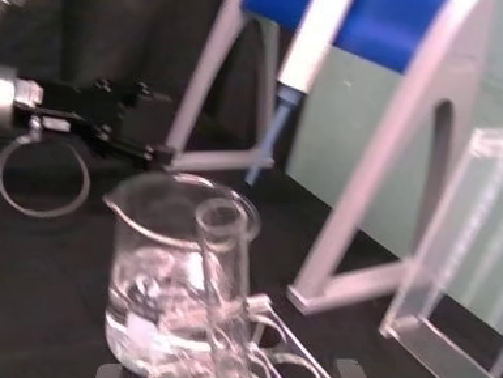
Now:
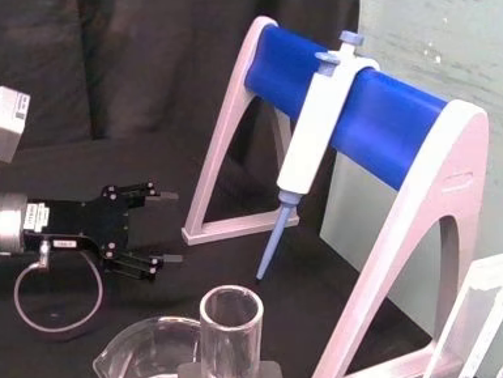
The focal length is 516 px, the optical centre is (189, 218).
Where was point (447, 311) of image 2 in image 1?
[430, 212]
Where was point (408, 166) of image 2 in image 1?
[413, 48]
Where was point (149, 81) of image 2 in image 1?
[126, 27]
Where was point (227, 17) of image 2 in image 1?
out of view
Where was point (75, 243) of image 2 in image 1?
[67, 125]
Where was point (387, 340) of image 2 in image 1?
[364, 258]
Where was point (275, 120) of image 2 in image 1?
[261, 52]
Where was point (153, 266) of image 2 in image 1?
[148, 153]
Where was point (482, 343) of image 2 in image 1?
[475, 217]
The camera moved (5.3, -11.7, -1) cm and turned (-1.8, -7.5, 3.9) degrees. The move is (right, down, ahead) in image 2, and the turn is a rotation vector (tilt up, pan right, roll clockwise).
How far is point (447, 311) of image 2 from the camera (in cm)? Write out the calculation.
Match in image 1: (430, 212)
Lens distortion: small
Without the rotation = (430, 212) rotated by (1.8, 7.5, -3.9) degrees = (517, 175)
Parallax in y = 175 - 311 = -136 px
Pixels from centre = 175 - 218 = -43 px
Depth = (focal length * move down - pixels from centre * move ahead) / parallax = (516 * (-11.7) - (-43) * (-1)) / (-136) = (-6037.2 - 43) / (-136) = -6080.2 / (-136) = 44.7 cm
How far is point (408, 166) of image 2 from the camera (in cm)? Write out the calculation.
Match in image 1: (413, 48)
Lens distortion: small
Without the rotation = (413, 48) rotated by (1.8, 7.5, -3.9) degrees = (488, -1)
Parallax in y = -1 - 166 = -167 px
Pixels from centre = -1 - 218 = -219 px
Depth = (focal length * move down - pixels from centre * move ahead) / parallax = (516 * (-11.7) - (-219) * (-1)) / (-167) = (-6037.2 - 219) / (-167) = -6256.2 / (-167) = 37.5 cm
